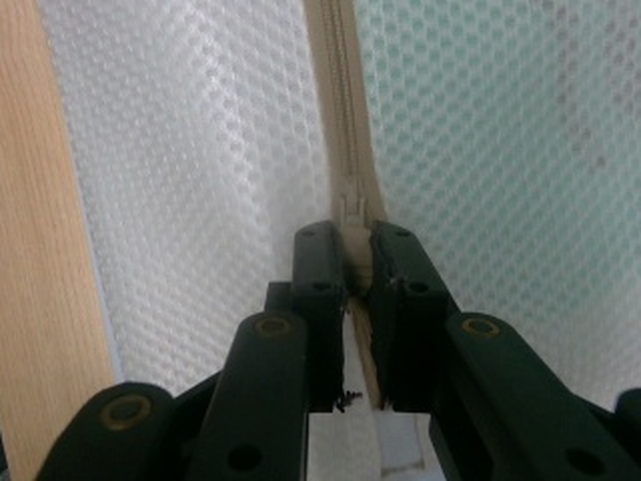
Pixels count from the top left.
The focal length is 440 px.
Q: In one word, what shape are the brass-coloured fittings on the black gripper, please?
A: Round
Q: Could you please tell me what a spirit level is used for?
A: A spirit level is used to check whether a surface is perfectly horizontal or vertical.
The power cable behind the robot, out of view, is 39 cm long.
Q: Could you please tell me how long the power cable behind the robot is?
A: 39 cm
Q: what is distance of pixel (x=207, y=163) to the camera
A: The distance from the camera to pixel (x=207, y=163) is 5.3 inches.
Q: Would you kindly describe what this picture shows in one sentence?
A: A black gripper holds the beige pull of a zipper that runs along a pale, translucent mesh-textured material, with a light wooden surface at the left.
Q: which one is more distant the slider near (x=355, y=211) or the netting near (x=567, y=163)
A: Given the slider near (x=355, y=211) and the netting near (x=567, y=163), the farther one from the lens is the netting.
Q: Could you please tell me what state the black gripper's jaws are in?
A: Closed on a beige tab
